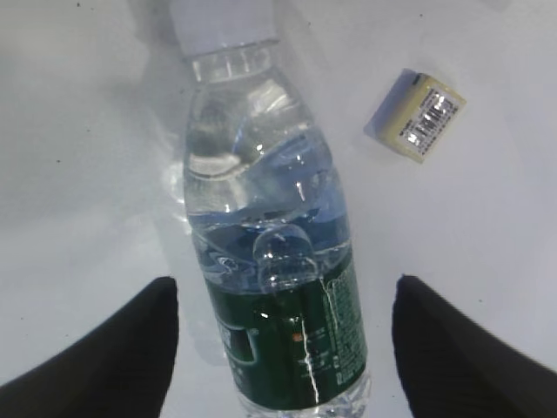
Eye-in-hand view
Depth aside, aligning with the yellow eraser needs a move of 5.4 cm to the right and 3.9 cm up.
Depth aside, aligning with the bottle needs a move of 0.5 cm to the left and 1.3 cm up.
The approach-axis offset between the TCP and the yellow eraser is 7.6 cm.
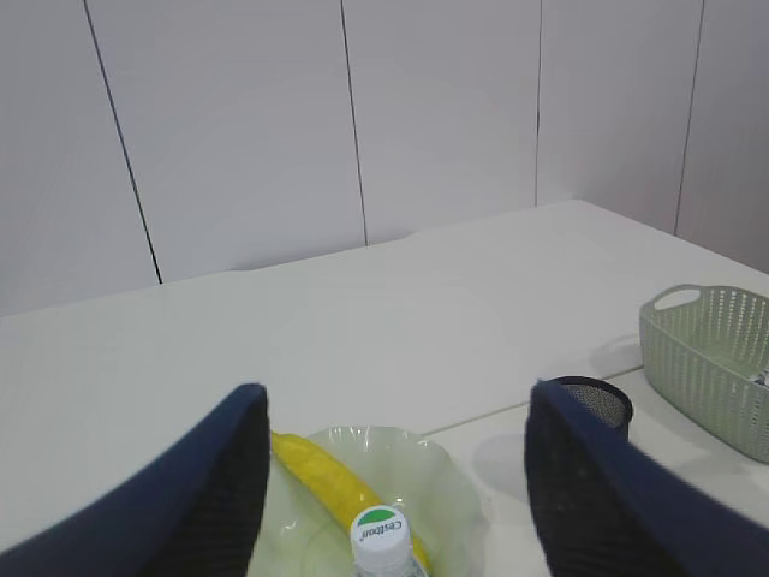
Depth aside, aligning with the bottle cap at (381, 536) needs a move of 0.5 cm to the left and 17.4 cm down.
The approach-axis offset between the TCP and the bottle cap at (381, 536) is 14.3 cm.
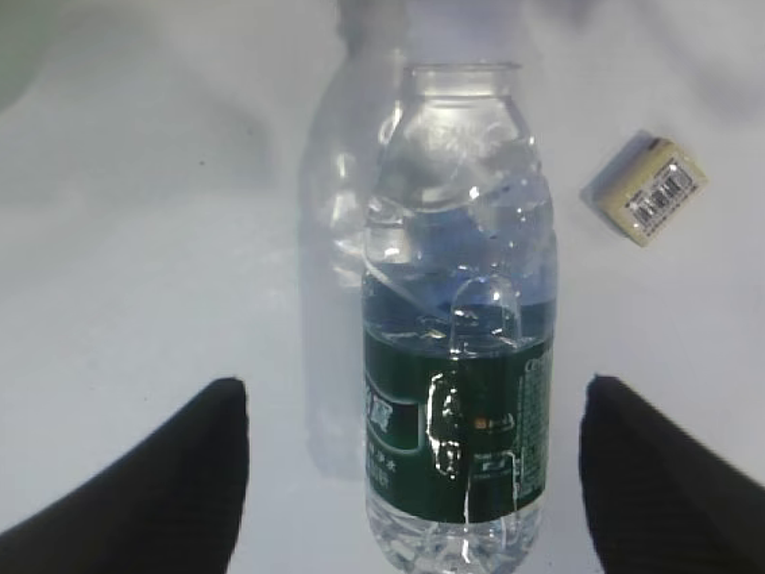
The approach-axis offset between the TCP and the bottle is 5.8 cm.
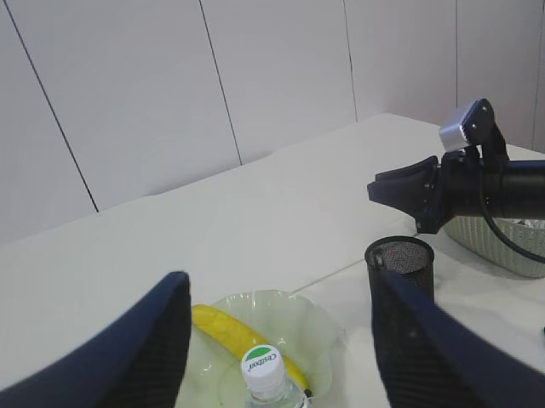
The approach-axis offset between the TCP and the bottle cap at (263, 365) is 14.5 cm.
